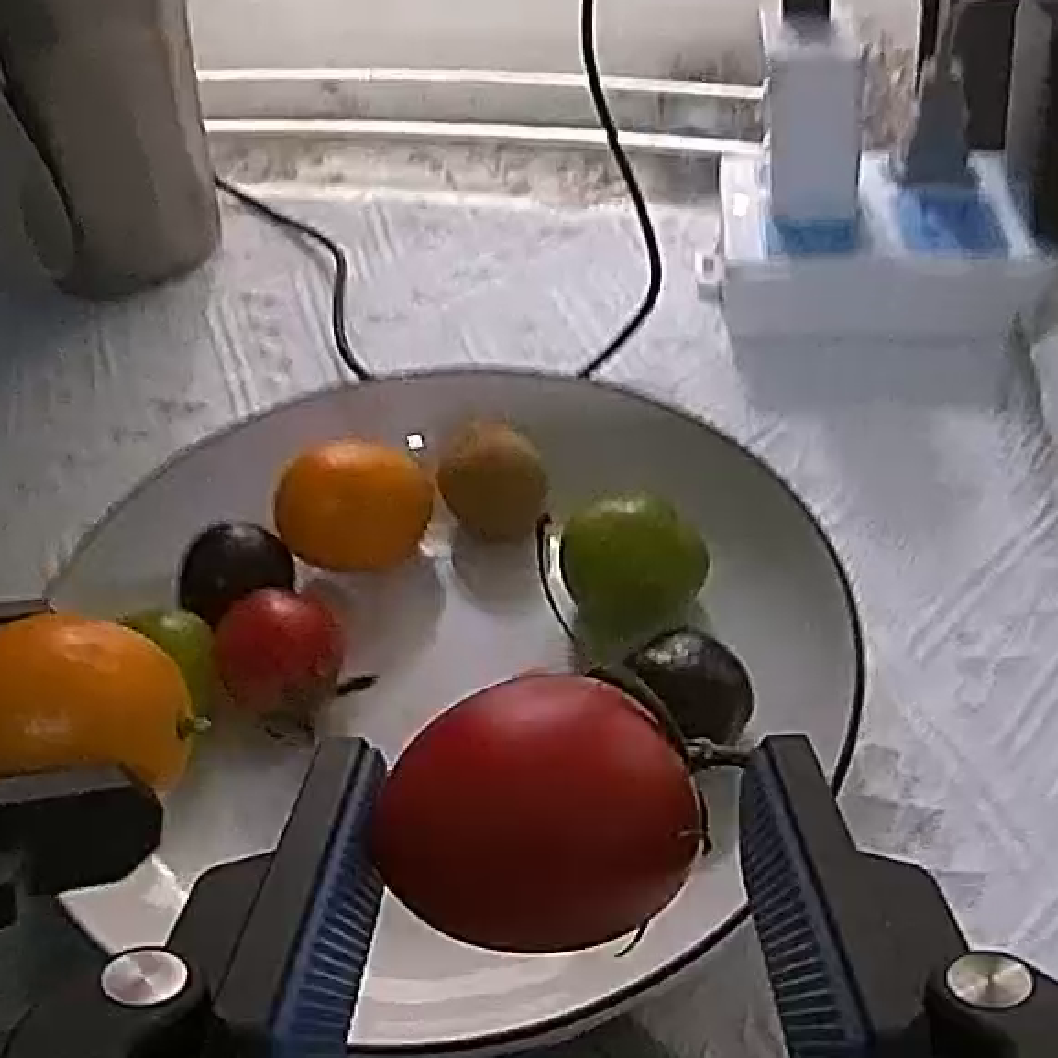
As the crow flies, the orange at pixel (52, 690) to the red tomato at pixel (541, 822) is 8 cm.
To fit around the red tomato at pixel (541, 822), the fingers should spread 3 cm.
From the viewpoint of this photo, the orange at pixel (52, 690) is 14 cm away.
